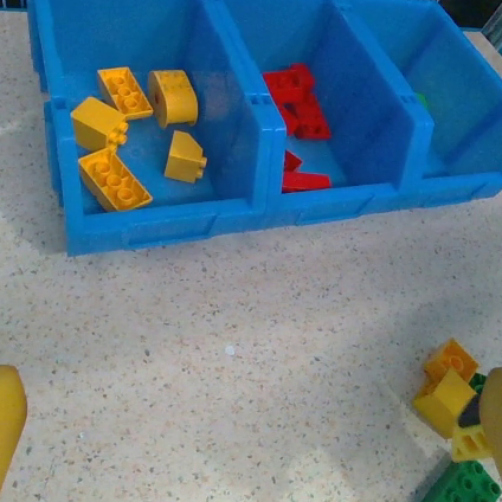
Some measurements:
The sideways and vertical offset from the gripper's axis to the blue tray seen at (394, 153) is 13.4 cm to the right and 6.5 cm down.
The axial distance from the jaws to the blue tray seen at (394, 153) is 34.9 cm.
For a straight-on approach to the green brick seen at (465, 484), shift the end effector 15.9 cm to the right and 24.9 cm down.
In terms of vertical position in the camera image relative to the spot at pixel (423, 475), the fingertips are further up.
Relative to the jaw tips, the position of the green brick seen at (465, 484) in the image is lower.
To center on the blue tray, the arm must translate right.
